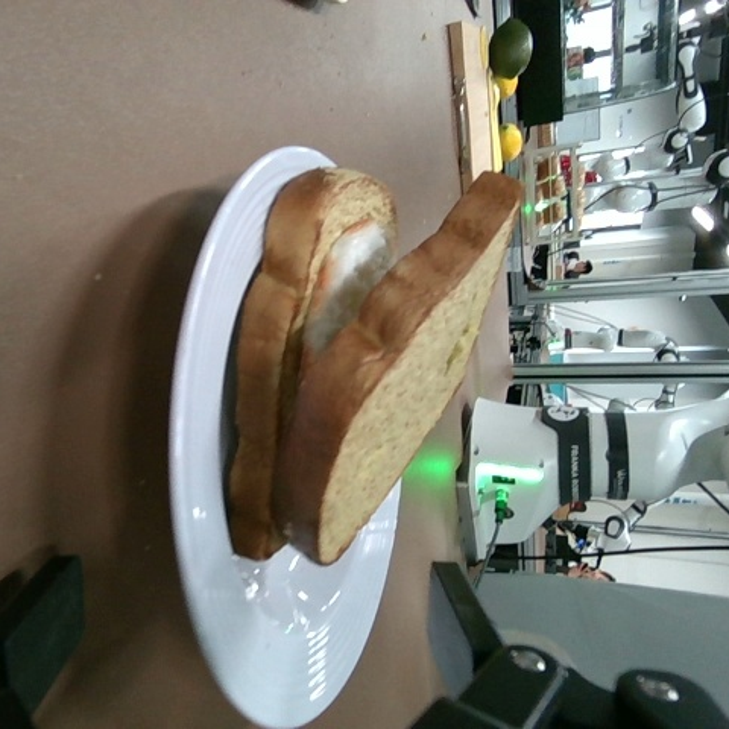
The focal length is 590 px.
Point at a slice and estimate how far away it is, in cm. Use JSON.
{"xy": [372, 395], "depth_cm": 17.4}
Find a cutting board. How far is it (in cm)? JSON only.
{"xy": [474, 90], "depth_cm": 80.8}
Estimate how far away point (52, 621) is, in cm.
13.2
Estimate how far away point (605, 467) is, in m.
0.687
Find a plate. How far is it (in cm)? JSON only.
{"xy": [281, 623], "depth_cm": 22.0}
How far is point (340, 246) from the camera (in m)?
0.211
